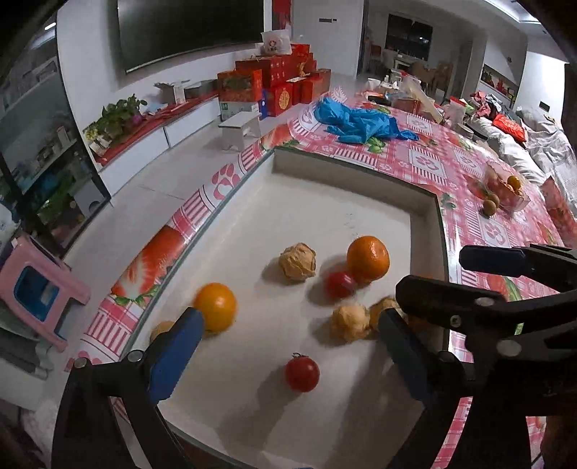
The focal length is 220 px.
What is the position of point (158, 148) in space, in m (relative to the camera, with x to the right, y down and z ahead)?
(-0.913, -0.676, 1.236)

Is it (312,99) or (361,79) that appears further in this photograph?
(361,79)

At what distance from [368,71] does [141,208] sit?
5.155 m

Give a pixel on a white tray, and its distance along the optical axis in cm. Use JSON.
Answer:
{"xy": [325, 202], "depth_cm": 24.7}

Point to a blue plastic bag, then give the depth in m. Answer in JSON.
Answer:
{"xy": [357, 121], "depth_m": 0.366}

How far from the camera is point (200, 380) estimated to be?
0.134 metres

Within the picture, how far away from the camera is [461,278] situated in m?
0.192

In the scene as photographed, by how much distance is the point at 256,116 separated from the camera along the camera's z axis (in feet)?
4.391

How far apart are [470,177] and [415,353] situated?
17.62 inches

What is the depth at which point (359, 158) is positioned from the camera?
1.059ft

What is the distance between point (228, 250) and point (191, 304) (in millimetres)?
62

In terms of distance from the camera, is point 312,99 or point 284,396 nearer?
point 284,396

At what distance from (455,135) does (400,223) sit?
0.511 metres

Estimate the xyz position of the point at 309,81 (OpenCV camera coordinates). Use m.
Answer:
(0.210, -1.747, 1.884)

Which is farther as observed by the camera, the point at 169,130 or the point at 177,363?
the point at 169,130

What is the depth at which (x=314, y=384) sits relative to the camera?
0.124 meters

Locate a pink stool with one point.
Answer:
(36,289)

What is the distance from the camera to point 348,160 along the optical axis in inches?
12.38

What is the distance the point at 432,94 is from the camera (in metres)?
3.077

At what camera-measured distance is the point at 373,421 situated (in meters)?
0.117
